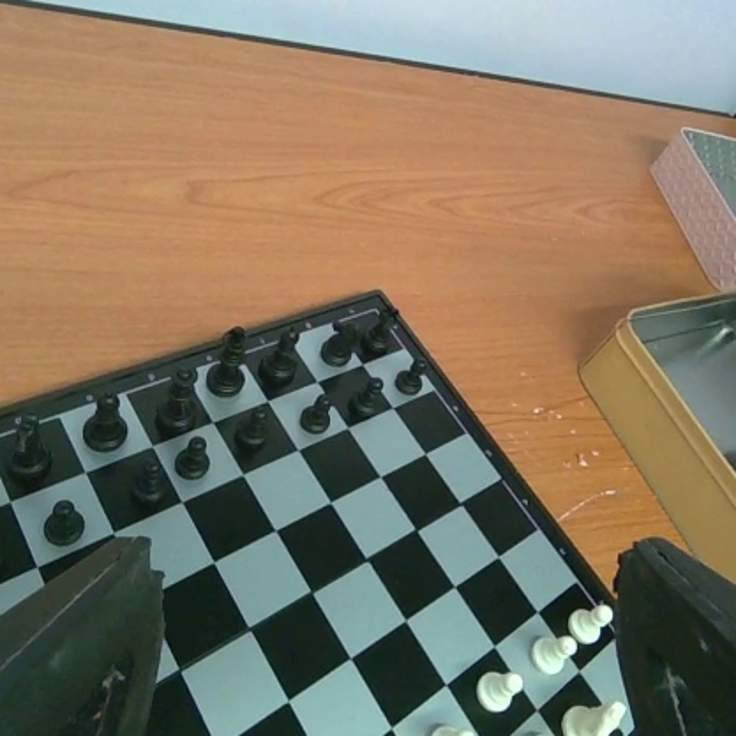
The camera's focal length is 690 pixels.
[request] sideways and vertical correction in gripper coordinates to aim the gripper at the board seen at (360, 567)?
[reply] left: 1.3 cm; down: 16.2 cm
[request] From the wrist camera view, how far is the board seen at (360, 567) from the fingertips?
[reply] 23.8 cm
